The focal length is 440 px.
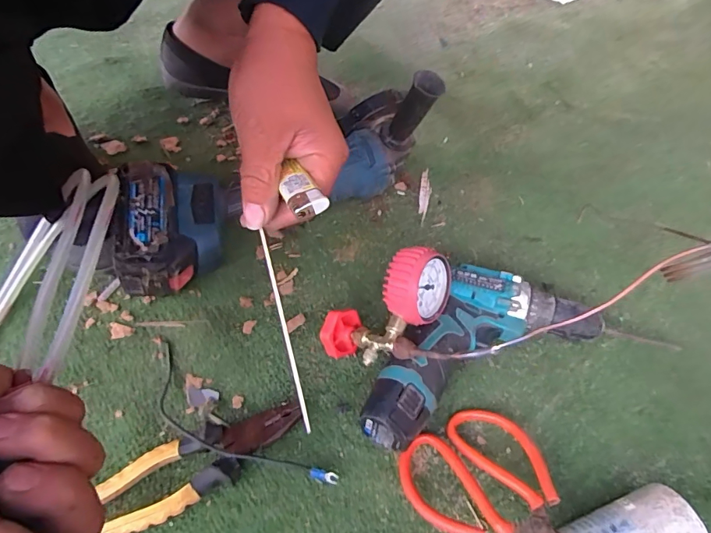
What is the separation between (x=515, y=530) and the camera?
0.999ft

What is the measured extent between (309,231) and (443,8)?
2.121 ft

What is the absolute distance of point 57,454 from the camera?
0.669 ft

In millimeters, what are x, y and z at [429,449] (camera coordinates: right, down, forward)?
(62, 153, 373)

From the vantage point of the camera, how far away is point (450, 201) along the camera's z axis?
0.568 m

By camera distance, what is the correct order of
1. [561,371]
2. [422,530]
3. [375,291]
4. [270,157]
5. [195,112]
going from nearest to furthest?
[270,157] < [422,530] < [561,371] < [375,291] < [195,112]

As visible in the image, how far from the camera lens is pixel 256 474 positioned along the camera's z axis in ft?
1.127

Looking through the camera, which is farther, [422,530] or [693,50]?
[693,50]

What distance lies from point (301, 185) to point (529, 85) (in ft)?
1.956

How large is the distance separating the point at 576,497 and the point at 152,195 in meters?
0.438

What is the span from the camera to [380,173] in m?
0.506

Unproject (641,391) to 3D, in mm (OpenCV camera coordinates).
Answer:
(257, 113, 400)

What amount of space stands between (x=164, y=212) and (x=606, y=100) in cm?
65.8

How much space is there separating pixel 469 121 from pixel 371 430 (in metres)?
0.486

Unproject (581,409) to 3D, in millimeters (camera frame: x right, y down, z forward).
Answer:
(201, 127, 396)

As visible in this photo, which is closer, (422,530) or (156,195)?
(422,530)

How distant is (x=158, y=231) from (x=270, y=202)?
152 millimetres

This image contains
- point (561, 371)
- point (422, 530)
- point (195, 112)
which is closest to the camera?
point (422, 530)

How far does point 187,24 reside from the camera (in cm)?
57.3

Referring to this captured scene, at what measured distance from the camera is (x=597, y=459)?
368mm

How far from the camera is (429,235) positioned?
53.3cm

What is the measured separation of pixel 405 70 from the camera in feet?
2.420

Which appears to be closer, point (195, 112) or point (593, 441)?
point (593, 441)
